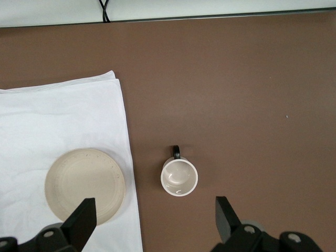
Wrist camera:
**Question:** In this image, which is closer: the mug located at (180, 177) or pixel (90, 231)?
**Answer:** pixel (90, 231)

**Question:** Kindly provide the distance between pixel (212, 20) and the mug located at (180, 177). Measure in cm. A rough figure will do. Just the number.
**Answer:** 48

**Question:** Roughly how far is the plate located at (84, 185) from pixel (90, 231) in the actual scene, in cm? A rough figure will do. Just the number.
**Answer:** 49

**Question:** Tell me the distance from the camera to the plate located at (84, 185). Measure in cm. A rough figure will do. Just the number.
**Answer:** 58

